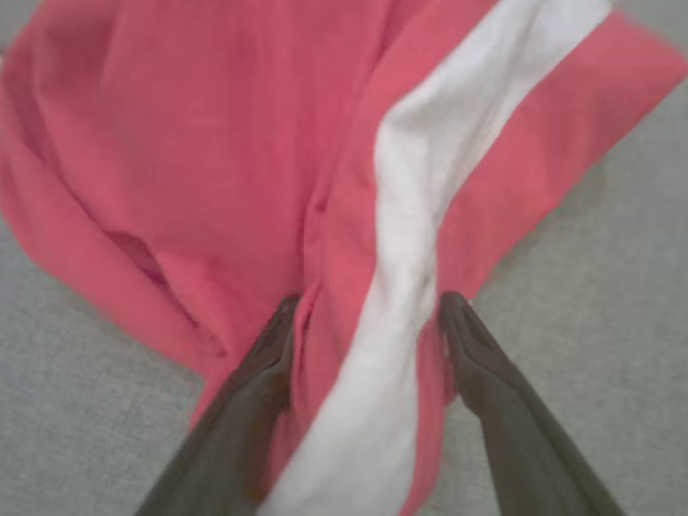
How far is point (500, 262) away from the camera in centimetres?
11.9

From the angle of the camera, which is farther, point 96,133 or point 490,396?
point 96,133

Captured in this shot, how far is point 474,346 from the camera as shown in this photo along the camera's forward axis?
0.08 m

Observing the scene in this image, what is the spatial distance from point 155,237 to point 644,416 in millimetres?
177

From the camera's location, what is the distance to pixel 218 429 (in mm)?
64

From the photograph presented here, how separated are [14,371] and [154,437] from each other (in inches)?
2.15

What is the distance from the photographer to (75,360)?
0.387ft

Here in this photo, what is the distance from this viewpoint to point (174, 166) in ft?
0.39

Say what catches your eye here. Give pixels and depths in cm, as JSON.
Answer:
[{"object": "red garment", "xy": [200, 143], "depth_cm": 12.1}]

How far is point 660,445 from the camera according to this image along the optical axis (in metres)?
0.11

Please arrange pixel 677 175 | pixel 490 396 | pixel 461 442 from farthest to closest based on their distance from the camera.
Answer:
pixel 677 175, pixel 461 442, pixel 490 396

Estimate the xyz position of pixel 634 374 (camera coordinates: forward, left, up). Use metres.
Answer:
(0.112, -0.103, -0.041)

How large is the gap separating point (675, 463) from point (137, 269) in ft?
0.65

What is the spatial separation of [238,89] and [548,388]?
14.5 cm

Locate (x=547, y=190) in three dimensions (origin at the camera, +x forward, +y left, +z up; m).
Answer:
(0.114, -0.069, 0.023)

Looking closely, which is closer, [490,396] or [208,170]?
[490,396]

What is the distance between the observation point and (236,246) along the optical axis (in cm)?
11.6

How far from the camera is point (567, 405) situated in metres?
0.11
